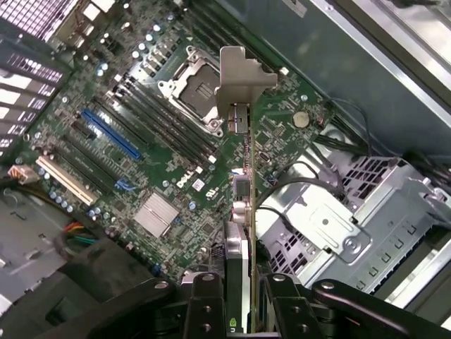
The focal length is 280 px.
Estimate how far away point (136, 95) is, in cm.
34.5
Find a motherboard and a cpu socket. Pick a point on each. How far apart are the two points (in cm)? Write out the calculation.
Motherboard: pixel (132, 148), depth ≈ 34.4 cm
Cpu socket: pixel (190, 90), depth ≈ 34.3 cm
Difference in the image plane ≈ 10.2 cm
Depth difference = 34.4 - 34.3 = 0.1 cm
Total distance = sqrt(difference in the image plane^2 + depth difference^2) = sqrt(10.2^2 + 0.1^2) = 10.2 cm
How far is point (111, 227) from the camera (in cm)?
36.1
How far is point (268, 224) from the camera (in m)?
0.373
